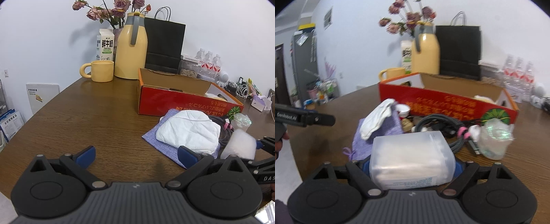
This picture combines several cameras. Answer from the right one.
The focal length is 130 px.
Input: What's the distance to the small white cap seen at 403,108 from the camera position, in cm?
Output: Maybe 27.9 cm.
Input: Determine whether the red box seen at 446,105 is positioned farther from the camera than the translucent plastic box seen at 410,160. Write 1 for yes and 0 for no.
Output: 1
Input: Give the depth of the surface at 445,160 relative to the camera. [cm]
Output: Close to 10.6 cm.
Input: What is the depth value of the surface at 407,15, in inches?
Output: Its depth is about 18.6 in.
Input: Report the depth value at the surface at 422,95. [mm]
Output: 262 mm or so.
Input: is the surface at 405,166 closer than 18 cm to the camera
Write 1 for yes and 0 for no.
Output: 1
